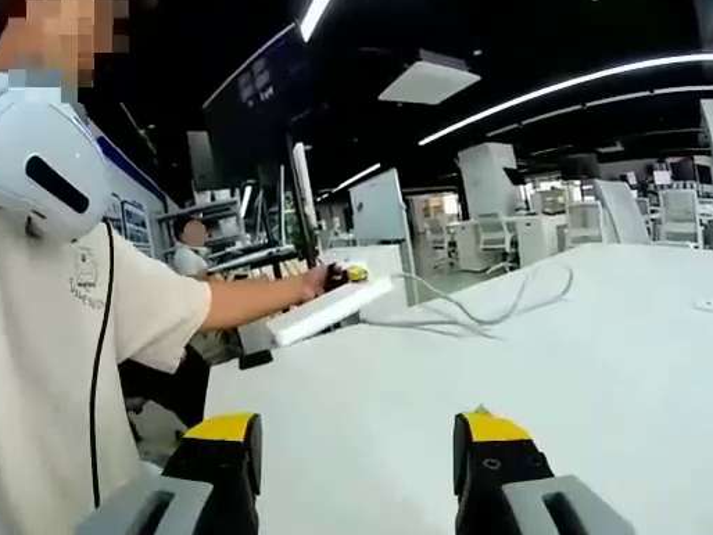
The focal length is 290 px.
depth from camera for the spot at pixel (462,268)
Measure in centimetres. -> 429.3 centimeters
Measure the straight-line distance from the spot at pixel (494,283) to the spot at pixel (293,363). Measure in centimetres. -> 42.9 centimeters
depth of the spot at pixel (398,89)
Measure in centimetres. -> 297.3 centimeters
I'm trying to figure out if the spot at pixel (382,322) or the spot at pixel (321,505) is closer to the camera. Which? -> the spot at pixel (321,505)
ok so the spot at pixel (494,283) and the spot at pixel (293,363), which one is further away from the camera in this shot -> the spot at pixel (494,283)
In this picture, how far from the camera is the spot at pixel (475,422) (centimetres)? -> 8.8 centimeters
